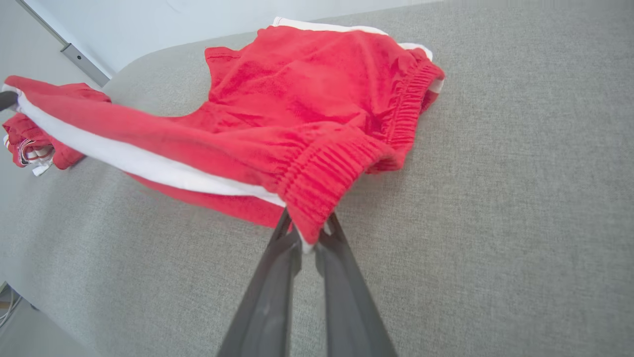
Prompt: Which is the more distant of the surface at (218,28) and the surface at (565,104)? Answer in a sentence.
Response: The surface at (218,28) is the farther one.

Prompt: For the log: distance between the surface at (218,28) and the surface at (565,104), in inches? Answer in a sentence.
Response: The distance is about 26.7 inches.

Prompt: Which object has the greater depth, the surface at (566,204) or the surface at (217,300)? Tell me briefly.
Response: Farther: the surface at (217,300)

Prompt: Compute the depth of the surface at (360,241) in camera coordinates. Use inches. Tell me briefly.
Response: About 6.2 inches.

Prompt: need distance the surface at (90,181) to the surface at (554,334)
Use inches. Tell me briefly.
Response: 17.1 inches or so.

